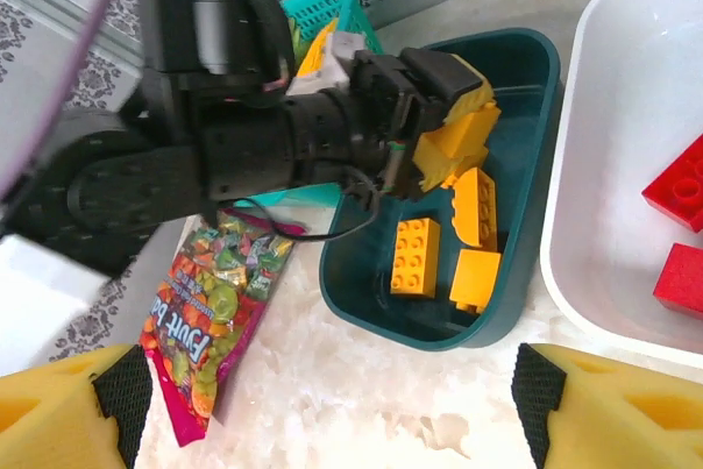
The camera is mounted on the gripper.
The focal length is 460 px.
If only the left half of the picture were blacked out, would the dark teal tub @ <515, 58> be mostly blacked out too?
=> no
Which half of the photo could be discarded by mistake without losing the red lego @ <677, 291>, right or left?
=> left
